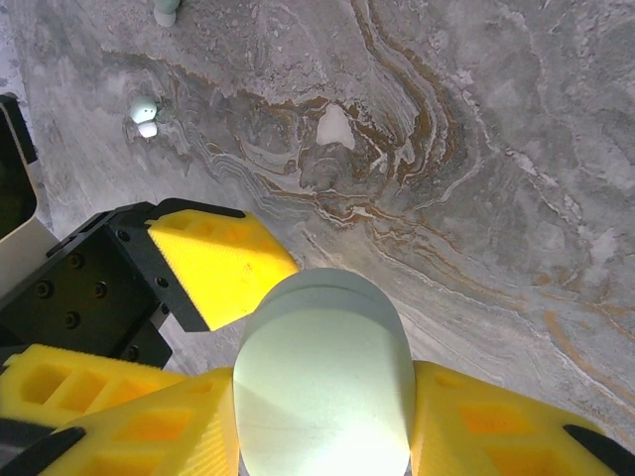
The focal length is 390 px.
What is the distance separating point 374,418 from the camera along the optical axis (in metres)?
0.079

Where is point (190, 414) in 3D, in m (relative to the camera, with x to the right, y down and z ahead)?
(-0.023, 0.032, 0.070)

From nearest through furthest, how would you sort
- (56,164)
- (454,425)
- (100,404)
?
(454,425), (100,404), (56,164)

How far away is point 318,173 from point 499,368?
4.23 inches

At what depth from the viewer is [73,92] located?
37.3cm

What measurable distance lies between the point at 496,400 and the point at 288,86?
0.501ft

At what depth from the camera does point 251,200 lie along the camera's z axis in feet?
0.710

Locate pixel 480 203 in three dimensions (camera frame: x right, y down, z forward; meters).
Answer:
(0.054, -0.012, 0.130)

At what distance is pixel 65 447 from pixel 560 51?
142 millimetres

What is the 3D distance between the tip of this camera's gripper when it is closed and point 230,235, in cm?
7.7

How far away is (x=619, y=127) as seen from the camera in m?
0.100

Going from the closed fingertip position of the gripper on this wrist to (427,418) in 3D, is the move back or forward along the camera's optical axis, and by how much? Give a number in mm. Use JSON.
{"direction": "back", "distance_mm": 22}

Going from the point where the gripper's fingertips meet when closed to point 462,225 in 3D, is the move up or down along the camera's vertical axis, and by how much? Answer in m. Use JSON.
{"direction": "up", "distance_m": 0.040}

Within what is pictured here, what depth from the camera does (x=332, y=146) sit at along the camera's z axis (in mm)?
167

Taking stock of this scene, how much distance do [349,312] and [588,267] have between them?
8.1 centimetres

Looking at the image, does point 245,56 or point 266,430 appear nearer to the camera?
point 266,430

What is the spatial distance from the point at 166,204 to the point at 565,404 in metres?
0.166

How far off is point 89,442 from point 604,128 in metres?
0.135

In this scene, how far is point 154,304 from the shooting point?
0.178m

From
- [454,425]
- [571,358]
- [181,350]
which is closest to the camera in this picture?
[454,425]

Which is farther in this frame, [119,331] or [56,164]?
[56,164]

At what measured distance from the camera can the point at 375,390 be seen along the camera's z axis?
78mm

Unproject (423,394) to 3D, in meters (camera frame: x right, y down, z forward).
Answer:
(0.021, 0.031, 0.076)

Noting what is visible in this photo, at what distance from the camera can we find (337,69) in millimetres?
157

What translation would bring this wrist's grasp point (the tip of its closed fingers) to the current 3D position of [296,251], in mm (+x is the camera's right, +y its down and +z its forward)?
(-13, -29, 107)

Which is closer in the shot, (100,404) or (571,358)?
(100,404)

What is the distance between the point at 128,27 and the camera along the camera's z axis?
0.881 feet
